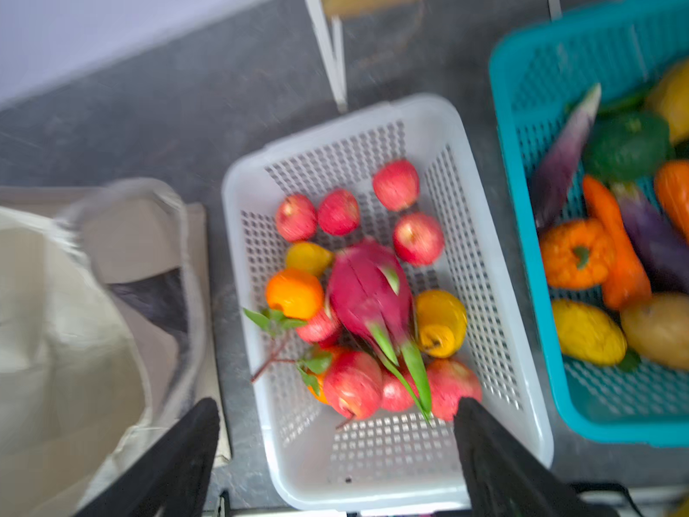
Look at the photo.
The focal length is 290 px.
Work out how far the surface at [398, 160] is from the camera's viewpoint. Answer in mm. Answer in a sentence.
Along the camera's viewing axis, the surface at [398, 160] is 359 mm out.
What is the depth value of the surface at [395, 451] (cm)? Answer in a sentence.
The surface at [395, 451] appears at a camera distance of 31.7 cm.
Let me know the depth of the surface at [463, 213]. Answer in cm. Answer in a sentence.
Measured from the camera, the surface at [463, 213] is 29.8 cm away.
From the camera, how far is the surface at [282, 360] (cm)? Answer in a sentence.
From where the picture was taken, the surface at [282, 360] is about 32.1 cm away.
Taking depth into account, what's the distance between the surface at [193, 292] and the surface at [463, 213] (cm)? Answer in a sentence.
The distance of the surface at [193, 292] from the surface at [463, 213] is about 28.8 cm.
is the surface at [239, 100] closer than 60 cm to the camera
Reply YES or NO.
YES.
